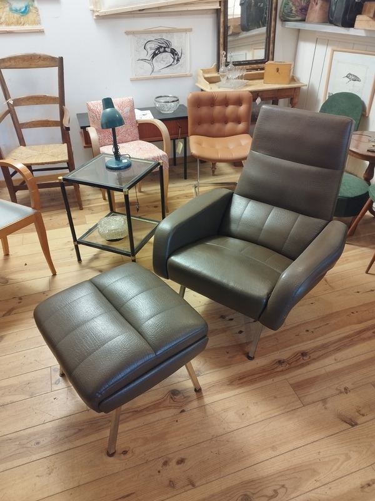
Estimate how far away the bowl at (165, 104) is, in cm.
313.2
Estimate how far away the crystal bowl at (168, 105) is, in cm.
313.2
